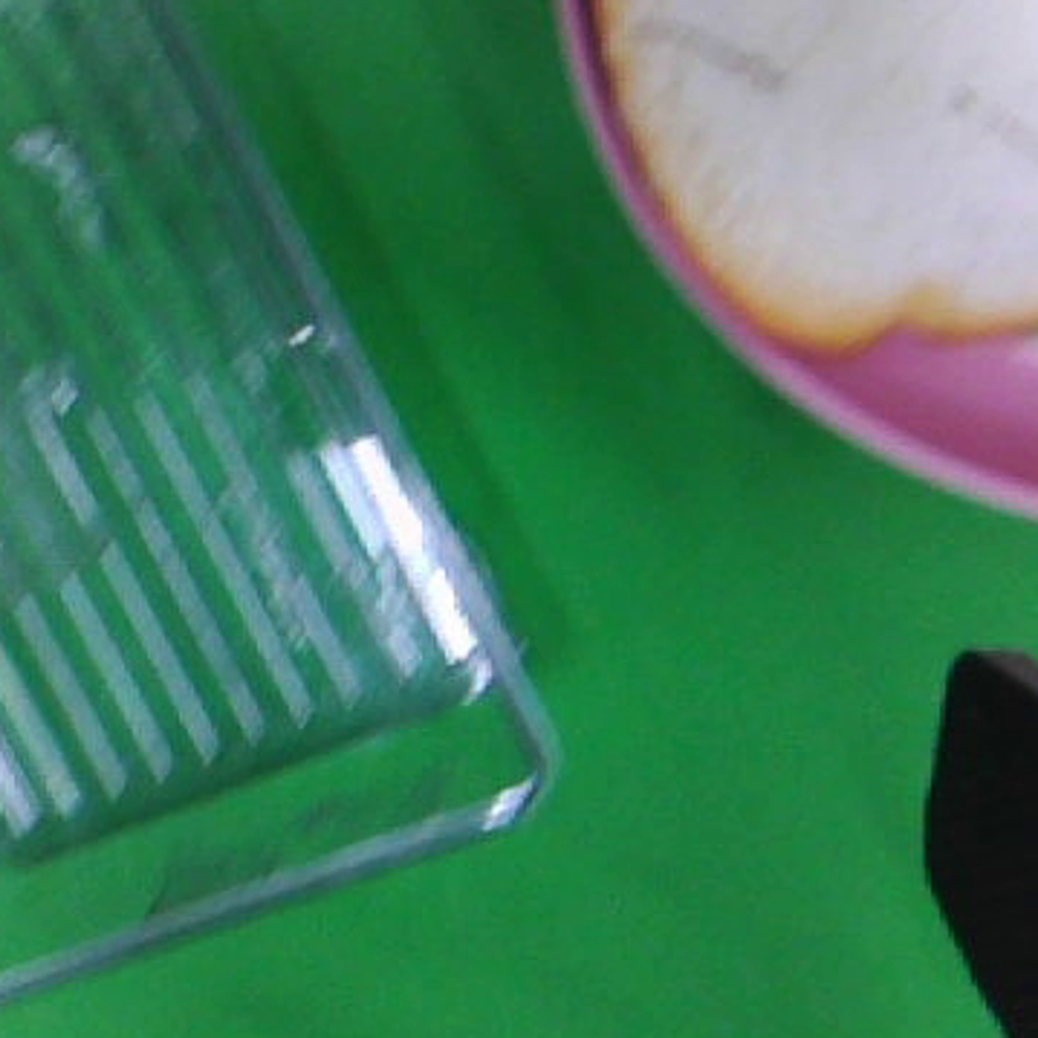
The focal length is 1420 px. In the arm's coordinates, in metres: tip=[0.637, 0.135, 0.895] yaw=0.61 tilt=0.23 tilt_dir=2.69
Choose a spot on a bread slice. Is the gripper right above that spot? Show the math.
Bread slice: at (949, 24)
Where the gripper would land: (446, 413)
Error right in the image ≈ 0.081 m
Error up in the image ≈ 0.073 m
Image right, in the arm's axes = (cos(yaw), sin(yaw)) = (cos(0.61), sin(0.61)) = (0.820, 0.573)
Image up, in the arm's axes = (-sin(yaw), cos(yaw)) = (-0.573, 0.820)
Move = error right × image right + error up × image up = 0.081 × (0.820, 0.573) + 0.073 × (-0.573, 0.820) = (0.025, 0.106) m
Goal = tip + move = (0.637, 0.135) + (0.025, 0.106) = (0.662, 0.241) m
Distance to move = √(0.025² + 0.106²) = 0.109 m
Lined up (within 0.02 m)? 0.109 ≥ 0.02, so no
